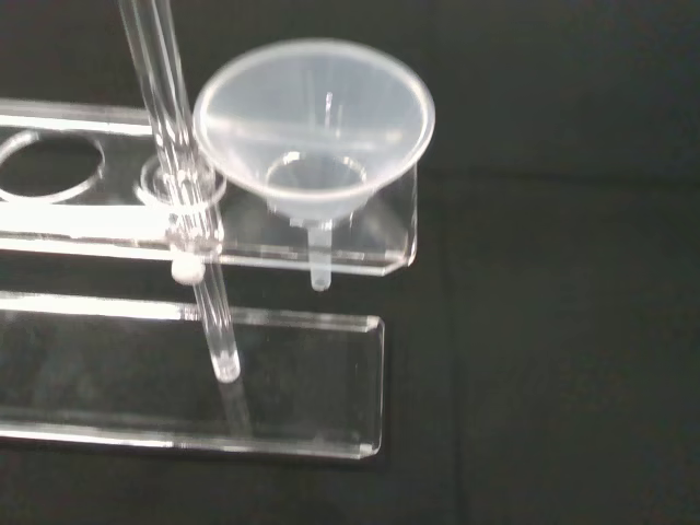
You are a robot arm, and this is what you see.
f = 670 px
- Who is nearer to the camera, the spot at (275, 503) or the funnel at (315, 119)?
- Pretty sure it's the funnel at (315, 119).
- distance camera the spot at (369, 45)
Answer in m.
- The spot at (369, 45) sits about 0.664 m away.
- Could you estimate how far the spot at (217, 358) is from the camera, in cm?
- That's 40.0 cm.
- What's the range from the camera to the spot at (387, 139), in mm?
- The depth is 273 mm.
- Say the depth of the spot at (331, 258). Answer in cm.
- 26.5 cm from the camera.
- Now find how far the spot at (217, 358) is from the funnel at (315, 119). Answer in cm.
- approx 17.6 cm
